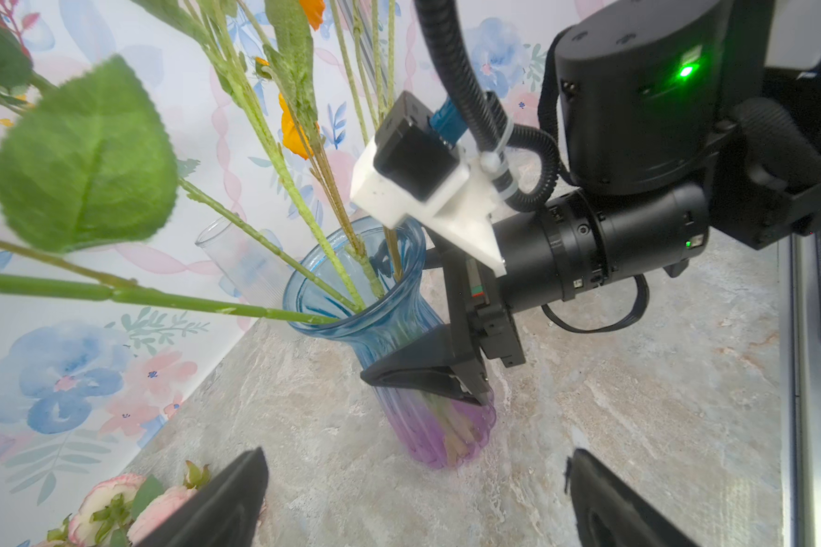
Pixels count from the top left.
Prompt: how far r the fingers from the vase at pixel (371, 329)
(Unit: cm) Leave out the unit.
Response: 10.0

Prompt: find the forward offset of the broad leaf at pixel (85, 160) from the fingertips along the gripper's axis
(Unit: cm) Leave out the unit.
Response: 2.7

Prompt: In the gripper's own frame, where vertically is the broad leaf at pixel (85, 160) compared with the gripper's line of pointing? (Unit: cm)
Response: 7.9 up

